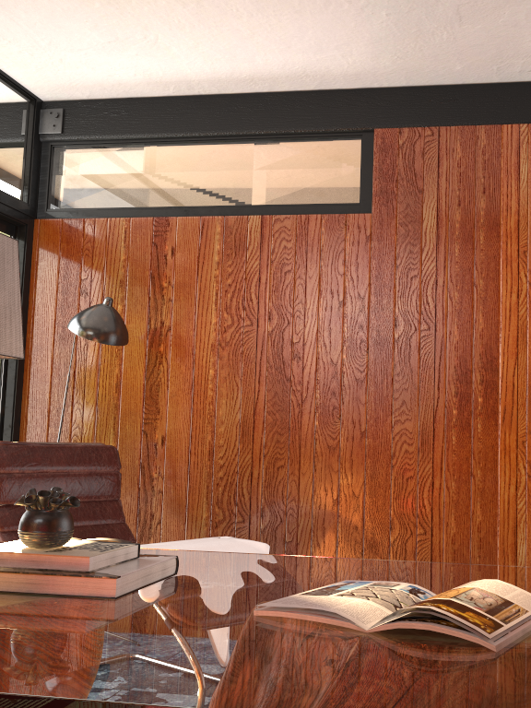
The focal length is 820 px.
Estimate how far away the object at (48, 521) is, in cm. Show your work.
Edges: (15, 504), (80, 504)
True size ≈ 12.7 cm
Size in pixels = 80 - 15 = 65 px
Depth = focal length · true size / size in pixels = 820 · 12.7 / 65 = 160.2 cm
